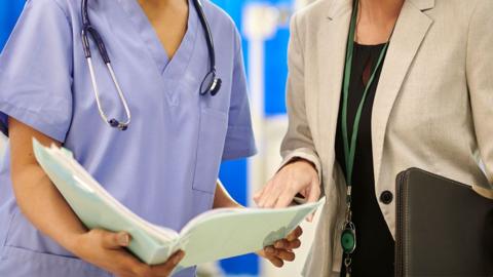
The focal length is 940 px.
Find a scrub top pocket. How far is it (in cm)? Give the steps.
Pixel: (210, 149)
Endpoints: (203, 191), (215, 110)
Apparent size = sqrt((215 - 203)^2 + (191 - 110)^2) = 82 px
True size ≈ 16.6 cm
Depth = focal length * true size / apparent size = 940 * 16.6 / 82 = 190.3 cm
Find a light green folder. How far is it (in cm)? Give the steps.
Pixel: (160, 239)
Endpoints: (39, 163), (283, 237)
Apparent size = sqrt((283 - 39)^2 + (237 - 163)^2) = 255 px
True size ≈ 42.4 cm
Depth = focal length * true size / apparent size = 940 * 42.4 / 255 = 156.3 cm
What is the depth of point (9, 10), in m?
2.731
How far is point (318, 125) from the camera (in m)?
1.998
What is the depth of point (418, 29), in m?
1.920
